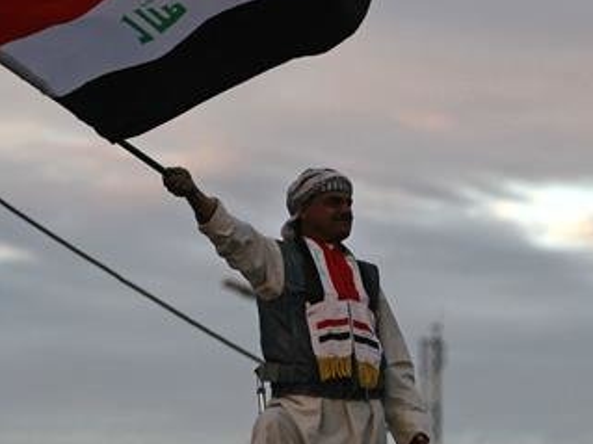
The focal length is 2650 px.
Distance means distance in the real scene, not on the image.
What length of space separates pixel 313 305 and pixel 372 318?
1.48 ft

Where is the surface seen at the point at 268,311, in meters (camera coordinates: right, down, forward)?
(-0.14, 0.44, 13.21)

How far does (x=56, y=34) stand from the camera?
1365cm

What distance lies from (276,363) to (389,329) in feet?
2.60

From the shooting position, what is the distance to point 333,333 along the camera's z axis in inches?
518

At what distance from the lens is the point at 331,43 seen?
46.8 ft

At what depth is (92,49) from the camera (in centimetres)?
1364

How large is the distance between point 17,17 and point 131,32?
1.98 ft

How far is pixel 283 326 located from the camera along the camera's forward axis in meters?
13.2

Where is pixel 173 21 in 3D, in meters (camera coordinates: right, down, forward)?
(-0.64, -1.05, 13.87)

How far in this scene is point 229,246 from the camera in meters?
12.9

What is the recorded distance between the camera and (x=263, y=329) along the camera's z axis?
13.2 metres

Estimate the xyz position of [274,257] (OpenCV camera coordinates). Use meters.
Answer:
(-0.11, 0.17, 13.12)

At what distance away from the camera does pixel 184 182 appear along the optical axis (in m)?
12.5

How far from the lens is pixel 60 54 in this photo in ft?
44.5

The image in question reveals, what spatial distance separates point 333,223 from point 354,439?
109 cm

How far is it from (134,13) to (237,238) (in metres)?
1.62

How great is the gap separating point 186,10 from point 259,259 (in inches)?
64.5
